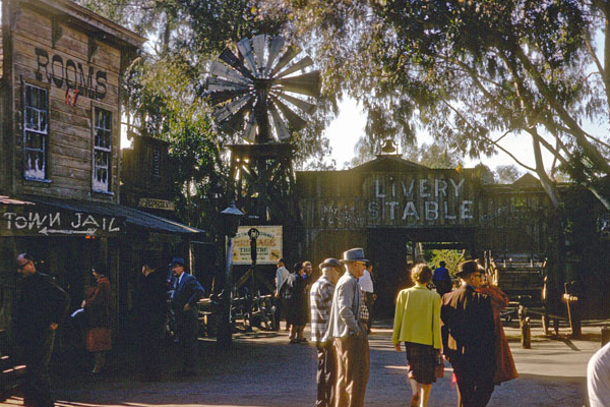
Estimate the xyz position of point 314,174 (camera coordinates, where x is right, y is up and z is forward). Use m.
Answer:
(0.35, 1.04, 28.59)

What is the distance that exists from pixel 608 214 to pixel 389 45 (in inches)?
304

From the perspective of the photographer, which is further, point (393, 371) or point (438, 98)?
point (438, 98)

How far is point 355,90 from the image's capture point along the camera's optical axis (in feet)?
86.5

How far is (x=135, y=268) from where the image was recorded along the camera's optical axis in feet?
71.3

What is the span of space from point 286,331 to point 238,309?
1.87 meters

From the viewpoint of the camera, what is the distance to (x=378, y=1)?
2130 centimetres

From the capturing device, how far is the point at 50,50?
17.4 meters

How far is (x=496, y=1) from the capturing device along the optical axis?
20.3m

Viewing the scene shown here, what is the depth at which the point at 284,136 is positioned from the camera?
27.8 meters

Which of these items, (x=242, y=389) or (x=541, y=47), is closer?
(x=242, y=389)

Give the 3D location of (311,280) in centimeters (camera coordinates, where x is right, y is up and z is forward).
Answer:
(17, -199, 2047)

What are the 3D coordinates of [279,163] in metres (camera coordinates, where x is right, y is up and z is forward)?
(-0.88, 1.37, 27.00)

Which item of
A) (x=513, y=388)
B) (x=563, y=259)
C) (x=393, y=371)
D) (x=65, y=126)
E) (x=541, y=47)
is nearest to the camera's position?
(x=513, y=388)

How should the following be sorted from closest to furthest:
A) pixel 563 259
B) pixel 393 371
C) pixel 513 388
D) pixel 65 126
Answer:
pixel 513 388
pixel 393 371
pixel 65 126
pixel 563 259

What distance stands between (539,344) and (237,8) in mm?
19668

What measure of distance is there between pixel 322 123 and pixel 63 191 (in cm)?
1957

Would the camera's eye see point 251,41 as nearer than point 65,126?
No

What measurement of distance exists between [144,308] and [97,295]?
1294 mm

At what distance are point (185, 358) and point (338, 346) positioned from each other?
4.91 meters

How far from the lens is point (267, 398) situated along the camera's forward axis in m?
10.6

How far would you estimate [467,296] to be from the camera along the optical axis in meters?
8.65

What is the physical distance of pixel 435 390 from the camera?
37.4ft
